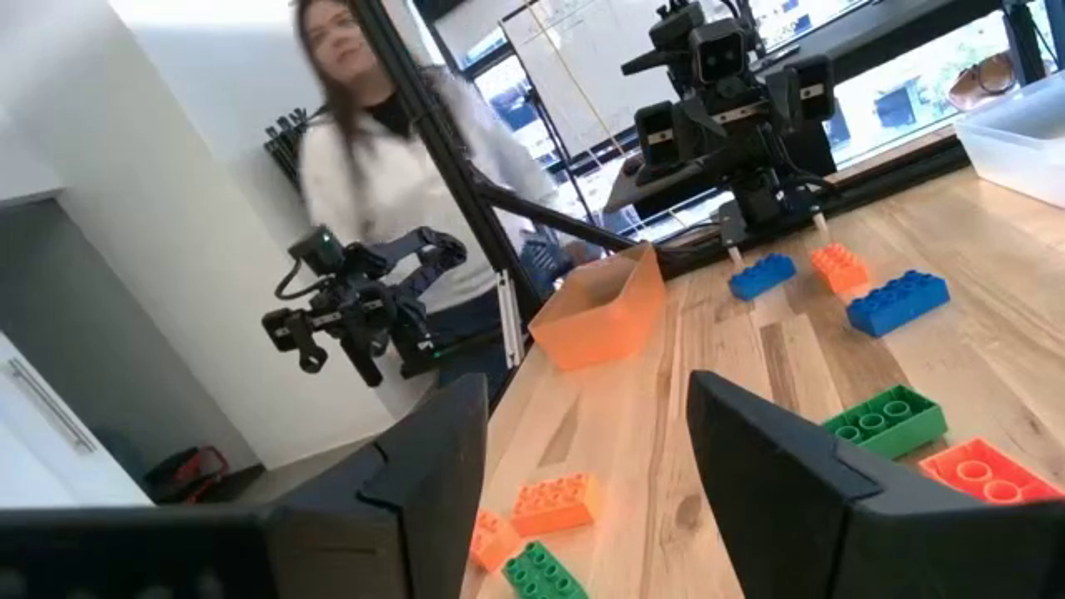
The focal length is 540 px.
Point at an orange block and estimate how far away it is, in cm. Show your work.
Pixel: (556, 506)
Edge pixels: (513, 514), (600, 495)
Size in pixels = √((600 − 513)² + (514 − 495)²) = 89 px
Physical size ≈ 6.7 cm
Depth = focal length × physical size / size in pixels = 540 × 6.7 / 89 = 40.7 cm
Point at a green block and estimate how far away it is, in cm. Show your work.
Pixel: (896, 423)
Edge pixels: (873, 398), (901, 454)
Size in pixels = √((901 − 873)² + (454 − 398)²) = 63 px
Physical size ≈ 3.6 cm
Depth = focal length × physical size / size in pixels = 540 × 3.6 / 63 = 30.9 cm
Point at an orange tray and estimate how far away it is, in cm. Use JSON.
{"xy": [593, 325], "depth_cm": 59.6}
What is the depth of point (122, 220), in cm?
277.2
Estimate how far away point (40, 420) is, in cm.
238.7
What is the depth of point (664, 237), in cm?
87.5
